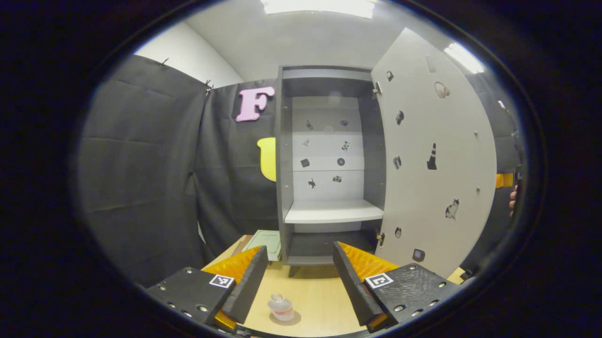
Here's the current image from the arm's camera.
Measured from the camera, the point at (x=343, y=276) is 91 mm away.
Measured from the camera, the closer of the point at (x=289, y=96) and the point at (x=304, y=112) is the point at (x=289, y=96).
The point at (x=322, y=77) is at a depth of 479 mm.
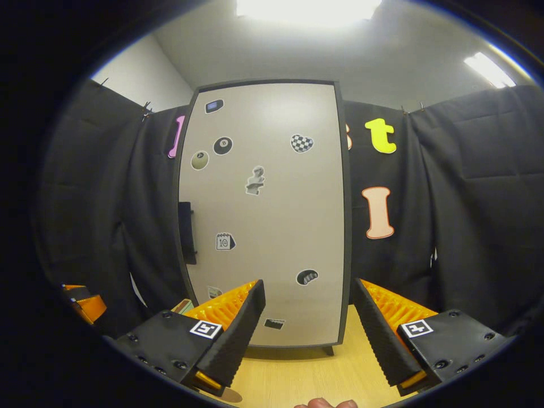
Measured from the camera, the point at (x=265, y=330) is 365 mm away.
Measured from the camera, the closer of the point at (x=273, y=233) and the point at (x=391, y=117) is the point at (x=273, y=233).
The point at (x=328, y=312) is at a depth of 350 mm.
